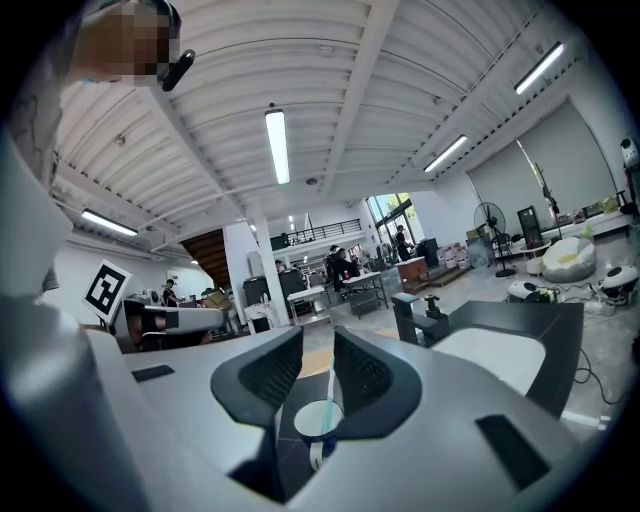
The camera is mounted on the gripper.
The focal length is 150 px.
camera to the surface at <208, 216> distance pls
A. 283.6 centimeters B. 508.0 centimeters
A. 283.6 centimeters
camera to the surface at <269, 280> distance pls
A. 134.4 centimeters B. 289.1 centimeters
B. 289.1 centimeters
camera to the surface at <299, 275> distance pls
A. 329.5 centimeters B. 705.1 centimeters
A. 329.5 centimeters
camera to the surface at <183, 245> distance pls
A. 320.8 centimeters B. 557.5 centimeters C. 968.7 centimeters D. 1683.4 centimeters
A. 320.8 centimeters
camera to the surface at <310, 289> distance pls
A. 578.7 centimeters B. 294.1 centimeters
B. 294.1 centimeters
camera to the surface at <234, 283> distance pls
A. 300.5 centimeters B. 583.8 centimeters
A. 300.5 centimeters
